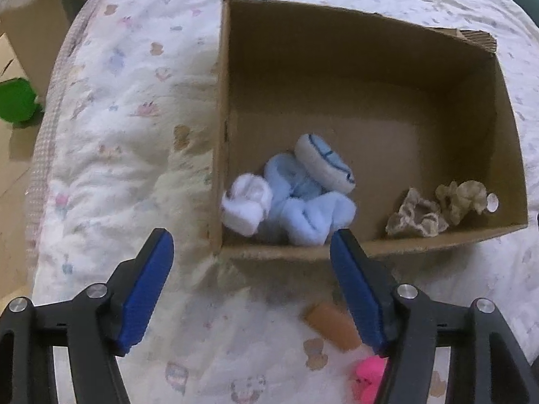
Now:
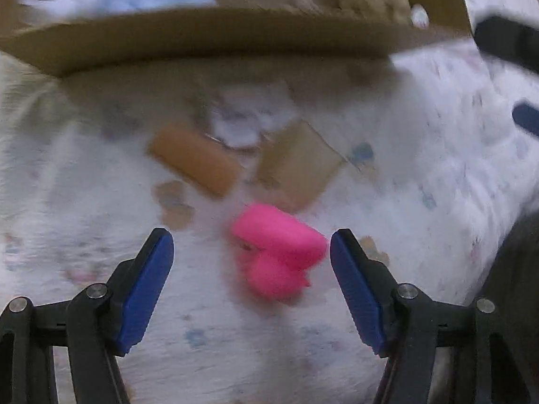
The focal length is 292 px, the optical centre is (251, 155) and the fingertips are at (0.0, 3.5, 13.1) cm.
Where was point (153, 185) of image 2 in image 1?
[302, 340]
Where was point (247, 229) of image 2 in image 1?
[365, 372]
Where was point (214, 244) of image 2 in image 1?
[338, 378]
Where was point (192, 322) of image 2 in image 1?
out of view
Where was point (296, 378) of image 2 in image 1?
out of view
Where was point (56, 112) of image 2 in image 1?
[230, 280]
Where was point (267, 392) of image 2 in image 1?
out of view
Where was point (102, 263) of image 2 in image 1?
[261, 391]
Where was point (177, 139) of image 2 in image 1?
[322, 311]
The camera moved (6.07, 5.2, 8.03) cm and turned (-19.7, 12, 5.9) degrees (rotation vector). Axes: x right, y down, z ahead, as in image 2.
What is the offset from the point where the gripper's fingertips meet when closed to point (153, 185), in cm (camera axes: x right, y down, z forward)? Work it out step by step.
Same point in image 1: (302, 340)
Lens distortion: too large to triangulate
Estimated depth ≈ 15.6 cm
Right of the camera ≈ -5.5 cm
Down from the camera ≈ 1.7 cm
Offset = (right, down, depth) - fingertips = (-5.5, 1.7, 15.6) - (0.0, 3.5, 13.1) = (-5.5, -1.8, 2.5) cm
Would the fingertips close on that exact spot? no
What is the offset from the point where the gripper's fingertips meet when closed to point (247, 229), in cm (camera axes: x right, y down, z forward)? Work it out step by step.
Same point in image 1: (365, 372)
Lens distortion: too large to triangulate
Estimated depth ≈ 13.2 cm
Right of the camera = (x - centre x) × depth / focal length = (247 - 251) × 13.2 / 292 = -0.2 cm
Down from the camera = (y - centre y) × depth / focal length = (229 - 155) × 13.2 / 292 = 3.3 cm
Offset = (right, down, depth) - fingertips = (-0.2, 3.3, 13.2) - (0.0, 3.5, 13.1) = (-0.2, -0.2, 0.1) cm
Would the fingertips close on that exact spot? yes
